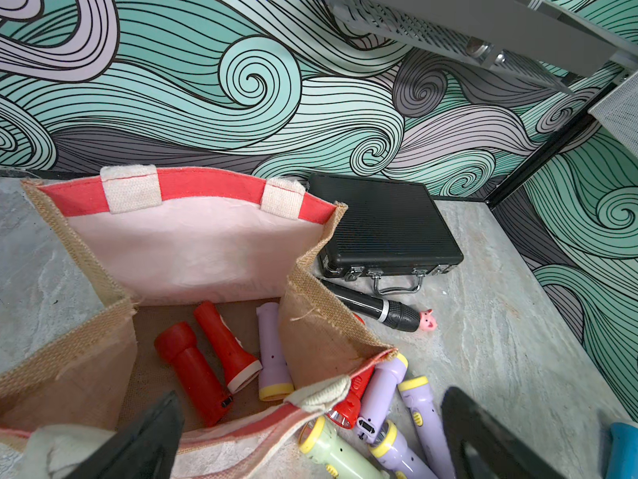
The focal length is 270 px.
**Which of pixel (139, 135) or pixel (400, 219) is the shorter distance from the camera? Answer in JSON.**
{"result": "pixel (139, 135)"}

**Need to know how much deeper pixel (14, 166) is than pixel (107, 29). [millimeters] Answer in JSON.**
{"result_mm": 91}

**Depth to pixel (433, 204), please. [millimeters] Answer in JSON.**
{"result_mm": 615}

